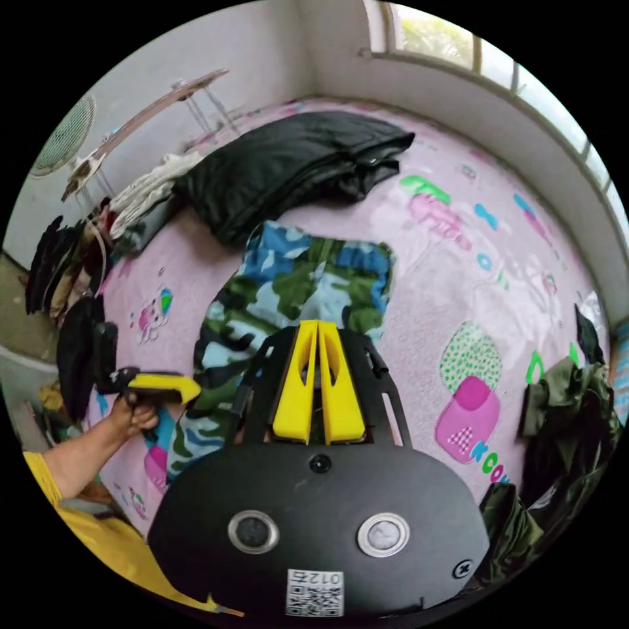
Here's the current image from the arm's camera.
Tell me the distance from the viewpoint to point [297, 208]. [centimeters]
35.5 cm
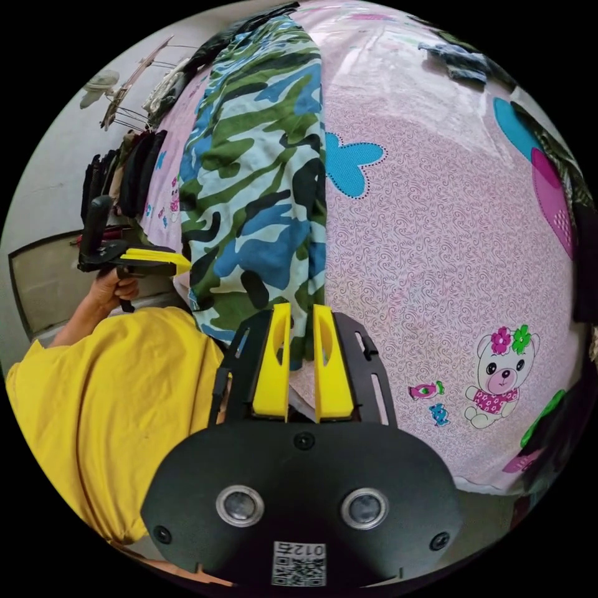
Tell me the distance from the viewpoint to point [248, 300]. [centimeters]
23.9 cm
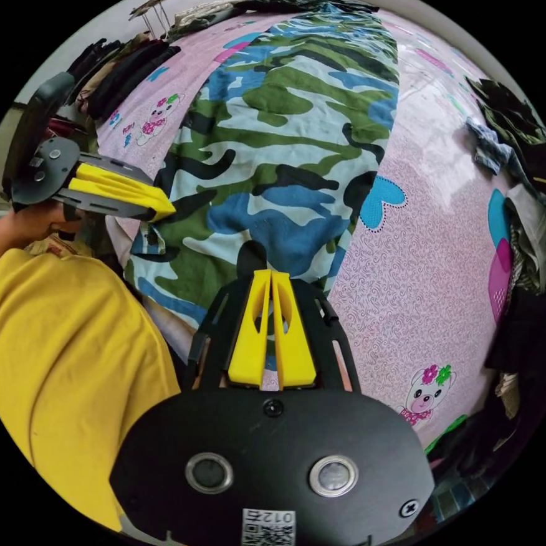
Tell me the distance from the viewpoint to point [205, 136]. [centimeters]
17.9 cm
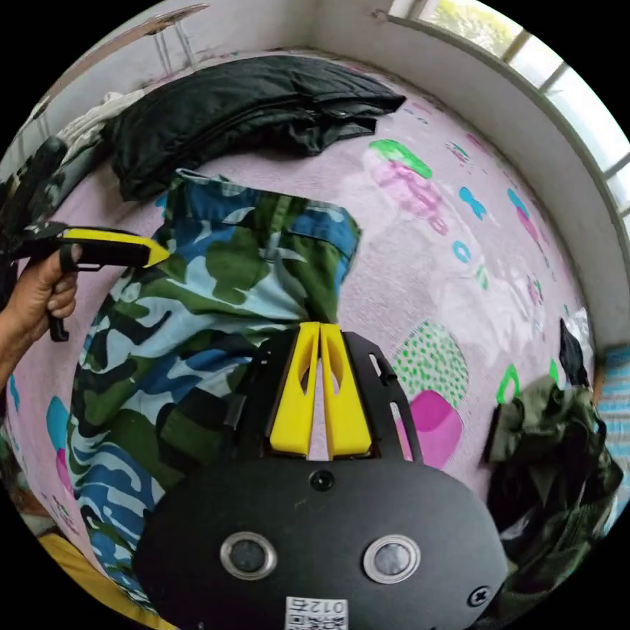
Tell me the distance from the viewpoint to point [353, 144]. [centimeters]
30.9 cm
